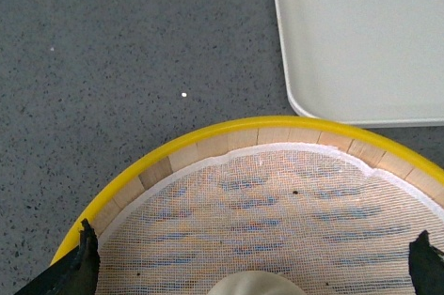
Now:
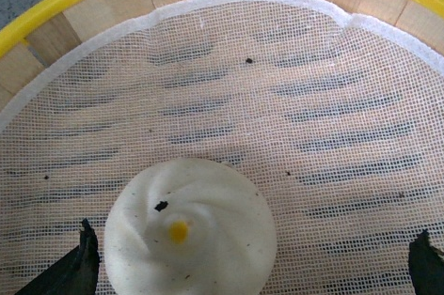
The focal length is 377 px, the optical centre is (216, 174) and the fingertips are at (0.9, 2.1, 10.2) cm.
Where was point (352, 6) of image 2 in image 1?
[373, 162]
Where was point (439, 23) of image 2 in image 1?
[436, 185]
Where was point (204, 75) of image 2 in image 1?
[261, 201]
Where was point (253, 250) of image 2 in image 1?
out of view
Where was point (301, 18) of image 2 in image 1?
[335, 165]
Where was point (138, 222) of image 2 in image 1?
out of view
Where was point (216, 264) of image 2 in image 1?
out of view
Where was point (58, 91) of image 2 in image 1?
[150, 206]
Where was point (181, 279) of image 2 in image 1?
out of view
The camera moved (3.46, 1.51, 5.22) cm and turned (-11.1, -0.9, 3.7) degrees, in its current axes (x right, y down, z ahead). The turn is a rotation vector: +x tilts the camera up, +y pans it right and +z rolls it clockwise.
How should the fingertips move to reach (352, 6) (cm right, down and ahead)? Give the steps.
Same point in image 1: (373, 162)
Lens distortion: small
Corrected for the turn = (373, 162) rotated by (11.1, 0.9, -3.7) degrees = (381, 76)
Disparity in y = 76 − 6 = 70 px
Pixels from centre = 76 − 174 = -98 px
Depth = (focal length × move down − pixels from centre × move ahead) ÷ disparity = (377 × 1.51 − (-98) × 5.22) ÷ 70 = (569.27 − (-511.56)) ÷ 70 = 1080.83 ÷ 70 = 15.4 cm
Right of the camera = (x − centre x) × depth ÷ focal length = (352 − 216) × 15.4 ÷ 377 = 5.6 cm
Down from the camera = (y − centre y) × depth ÷ focal length = (6 − 174) × 15.4 ÷ 377 = -6.9 cm
From the fingertips = (right, down, depth) − fingertips = (5.6, -6.9, 15.4) − (0.9, 2.1, 10.2) = (4.7, -9.0, 5.2) cm
Between the fingers? no
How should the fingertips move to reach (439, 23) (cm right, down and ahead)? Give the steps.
Same point in image 1: (436, 185)
Lens distortion: small
Corrected for the turn = (436, 185) rotated by (11.1, 0.9, -3.7) degrees = (446, 96)
Disparity in y = 96 − 23 = 73 px
Pixels from centre = 96 − 174 = -78 px
Depth = (focal length × move down − pixels from centre × move ahead) ÷ disparity = (377 × 1.51 − (-78) × 5.22) ÷ 73 = (569.27 − (-407.16)) ÷ 73 = 976.43 ÷ 73 = 13.4 cm
Right of the camera ≈ 8.1 cm
Down from the camera ≈ -5.4 cm
From the fingertips = (right, down, depth) − fingertips = (8.1, -5.4, 13.4) − (0.9, 2.1, 10.2) = (7.2, -7.5, 3.2) cm
Between the fingers? no
